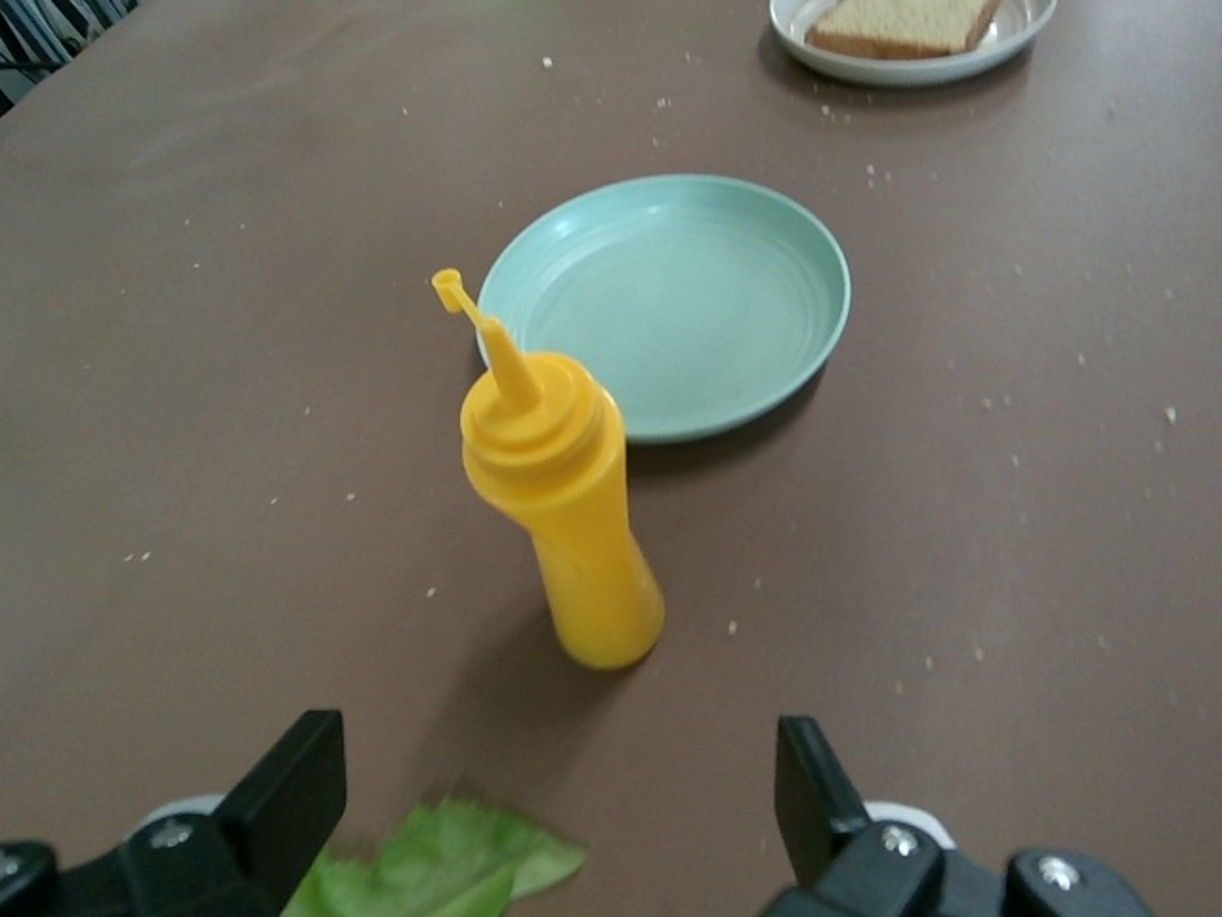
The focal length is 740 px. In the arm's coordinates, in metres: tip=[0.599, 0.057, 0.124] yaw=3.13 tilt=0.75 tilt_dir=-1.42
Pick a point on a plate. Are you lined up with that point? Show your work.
Plate: pixel (694, 287)
Going straight down, the gripper lands at: (639, 828)
Gap right in the image ≈ 0.042 m
Gap up in the image ≈ 0.277 m
Image right, in the arm's axes = (cos(yaw), sin(yaw)) = (cos(3.13), sin(3.13)) = (-1.000, 0.012)
Image up, in the arm's axes = (-sin(yaw), cos(yaw)) = (-0.012, -1.000)
Move = gap right × image right + gap up × image up = 0.042 × (-1.000, 0.012) + 0.277 × (-0.012, -1.000) = (-0.045, -0.276) m
Target = tip + move = (0.599, 0.057) + (-0.045, -0.276) = (0.554, -0.219) m
Length of the move = √((-0.045)² + (-0.276)²) = 0.280 m
Lined up (within 0.02 m)? 0.280 ≥ 0.02, so no
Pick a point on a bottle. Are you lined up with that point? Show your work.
Bottle: pixel (545, 447)
Going straight down, the gripper lands at: (639, 828)
Gap right in the image ≈ -0.004 m
Gap up in the image ≈ 0.066 m
Image right, in the arm's axes = (cos(yaw), sin(yaw)) = (cos(3.13), sin(3.13)) = (-1.000, 0.012)
Image up, in the arm's axes = (-sin(yaw), cos(yaw)) = (-0.012, -1.000)
Move = gap right × image right + gap up × image up = -0.004 × (-1.000, 0.012) + 0.066 × (-0.012, -1.000) = (0.003, -0.066) m
Target = tip + move = (0.599, 0.057) + (0.003, -0.066) = (0.602, -0.009) m
Length of the move = √(0.003² + (-0.066)²) = 0.066 m
Lined up (within 0.02 m)? 0.066 ≥ 0.02, so no
